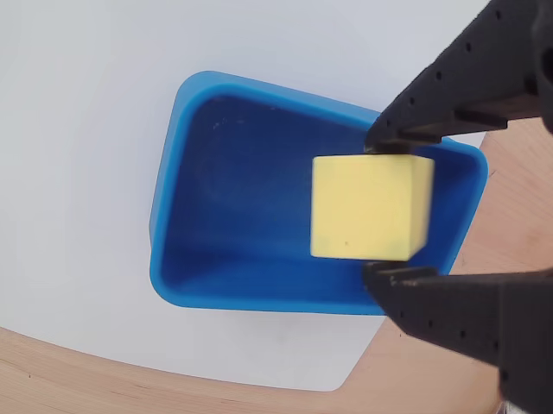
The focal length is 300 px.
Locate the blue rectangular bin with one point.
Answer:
[241, 203]

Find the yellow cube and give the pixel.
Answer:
(371, 207)

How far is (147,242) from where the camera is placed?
203 mm
